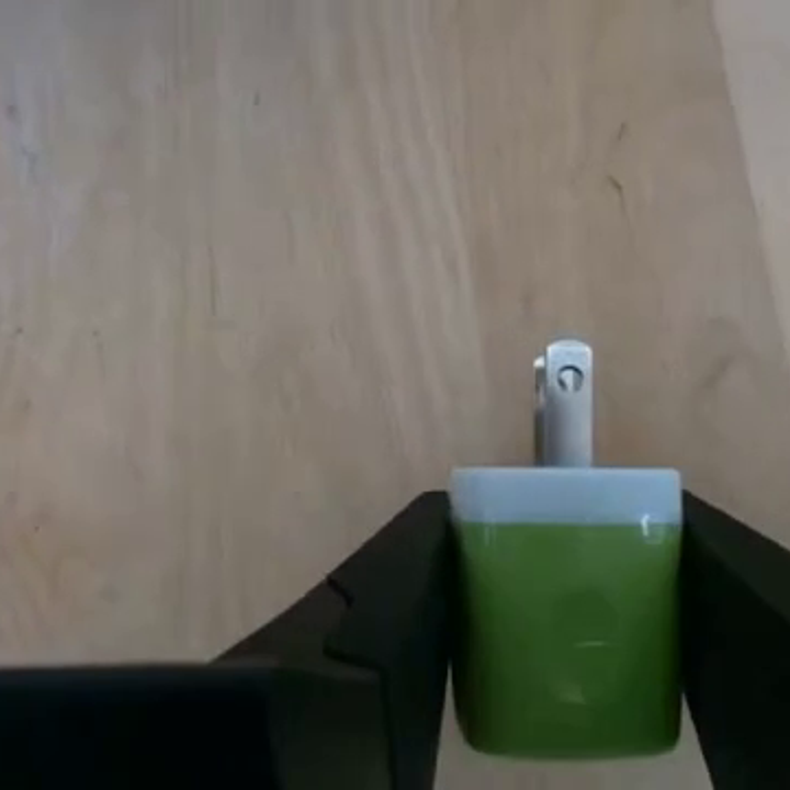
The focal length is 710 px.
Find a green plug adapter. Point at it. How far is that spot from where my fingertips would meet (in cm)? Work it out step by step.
Where the fingertips would meet: at (551, 518), depth ≈ 10.9 cm
Green plug adapter: at (565, 626), depth ≈ 8.4 cm
Ahead = object depth − fingertip depth = 8.4 − 10.9 = -2.5 cm
Right of the fingertips ≈ -0.1 cm
Down from the fingertips ≈ 0.9 cm
Total distance = √(ahead² + right² + down²) = √((-2.5)² + (-0.1)² + 0.9²) = 2.7 cm
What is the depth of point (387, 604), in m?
0.07
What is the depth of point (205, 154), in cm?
13.3
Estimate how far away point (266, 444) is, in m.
0.12
